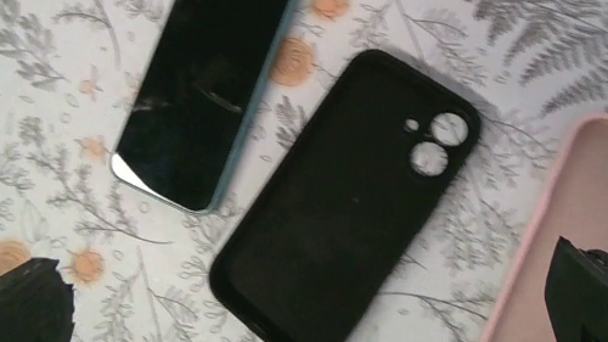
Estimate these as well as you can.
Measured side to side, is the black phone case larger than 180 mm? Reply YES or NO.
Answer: NO
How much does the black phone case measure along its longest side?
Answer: 154 mm
